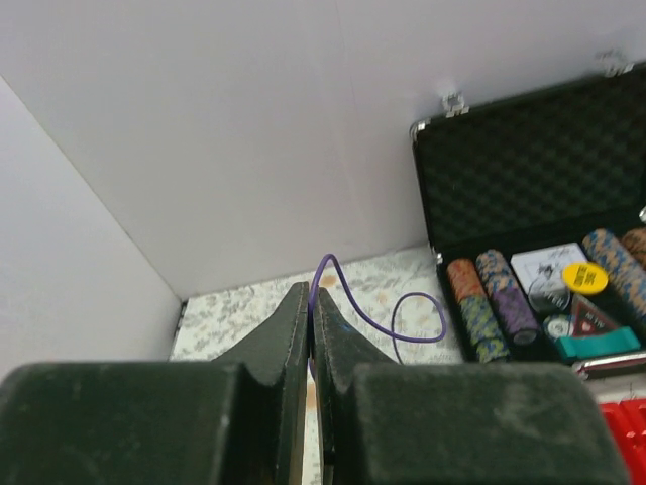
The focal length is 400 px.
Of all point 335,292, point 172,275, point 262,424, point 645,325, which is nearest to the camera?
point 262,424

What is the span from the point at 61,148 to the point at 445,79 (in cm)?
52.9

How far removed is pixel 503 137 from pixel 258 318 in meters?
0.46

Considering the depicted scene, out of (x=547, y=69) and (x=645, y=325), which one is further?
(x=547, y=69)

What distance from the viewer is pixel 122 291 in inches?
24.68

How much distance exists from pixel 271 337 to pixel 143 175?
0.56 metres

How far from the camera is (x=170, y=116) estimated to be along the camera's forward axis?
52.3cm

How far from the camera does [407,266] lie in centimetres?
65.9

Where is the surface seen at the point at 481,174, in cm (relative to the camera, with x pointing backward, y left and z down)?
(-53.7, -22.8, -9.8)

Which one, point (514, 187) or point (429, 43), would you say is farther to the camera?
point (514, 187)

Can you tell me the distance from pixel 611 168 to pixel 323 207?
1.310 feet

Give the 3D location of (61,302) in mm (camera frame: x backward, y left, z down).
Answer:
(-512, 332, 74)

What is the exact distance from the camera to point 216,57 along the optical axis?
0.47 metres

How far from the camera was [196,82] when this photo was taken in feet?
1.62

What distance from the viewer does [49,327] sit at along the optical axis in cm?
49.0

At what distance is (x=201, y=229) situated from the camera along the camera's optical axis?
65.3 centimetres

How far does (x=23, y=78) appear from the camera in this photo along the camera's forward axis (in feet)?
1.59
